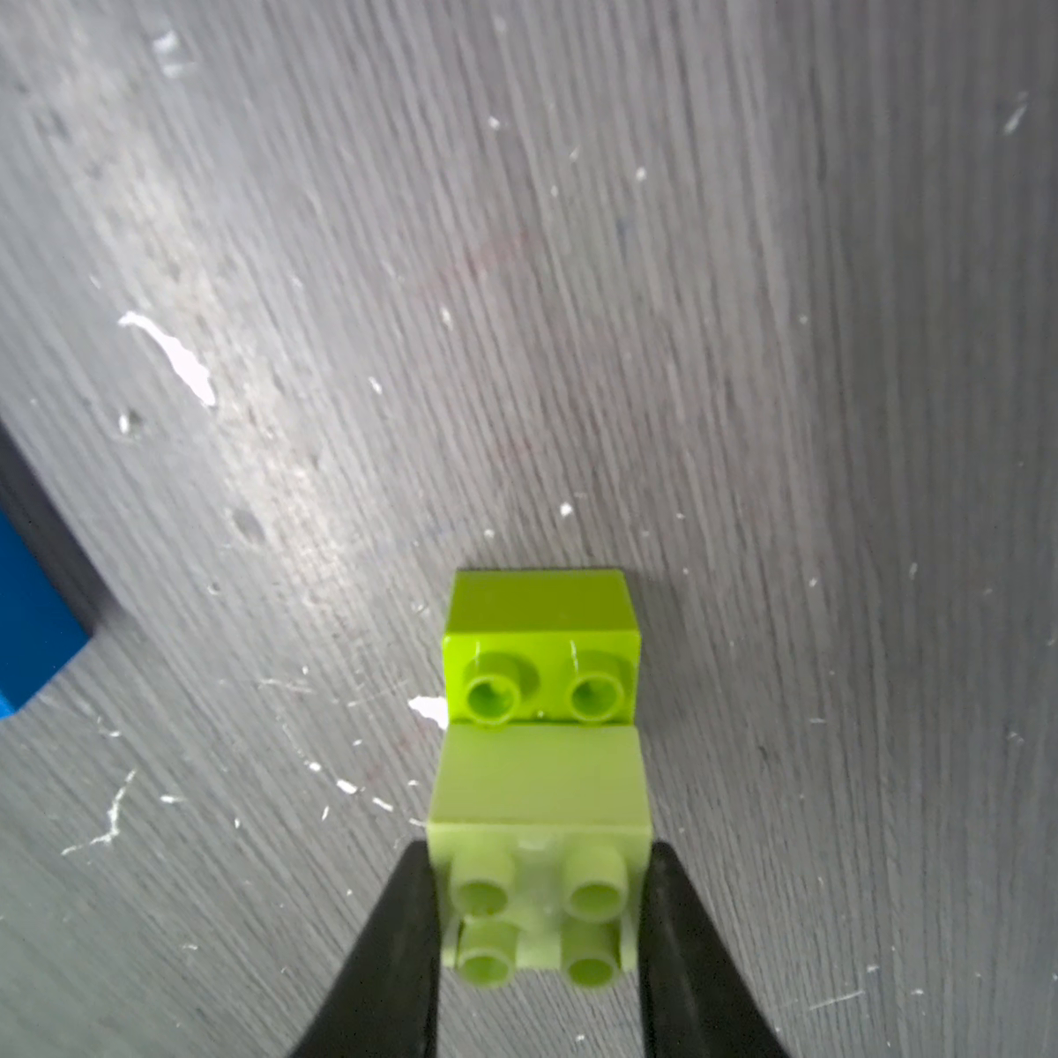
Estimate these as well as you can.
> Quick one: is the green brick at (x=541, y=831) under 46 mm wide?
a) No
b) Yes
b
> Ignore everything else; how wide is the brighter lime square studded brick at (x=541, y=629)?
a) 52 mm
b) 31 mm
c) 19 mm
b
